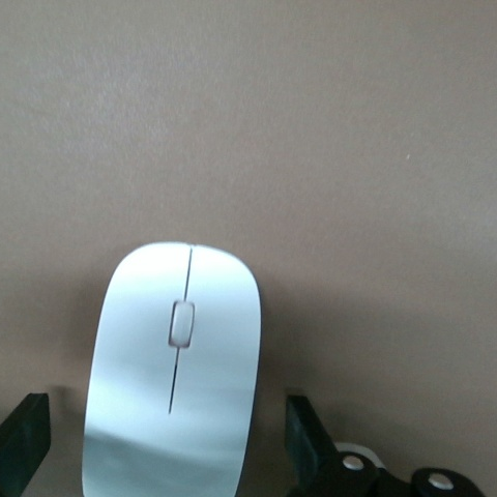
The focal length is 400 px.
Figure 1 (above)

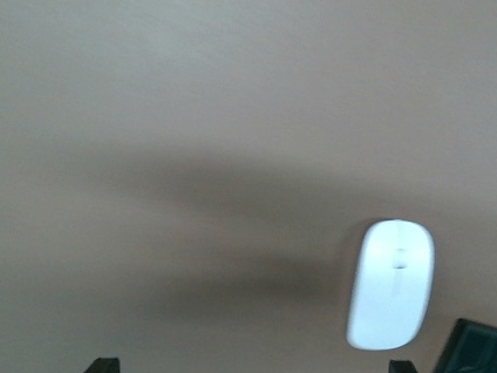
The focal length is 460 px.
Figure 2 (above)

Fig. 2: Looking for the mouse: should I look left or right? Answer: right
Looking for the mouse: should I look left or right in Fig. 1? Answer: left
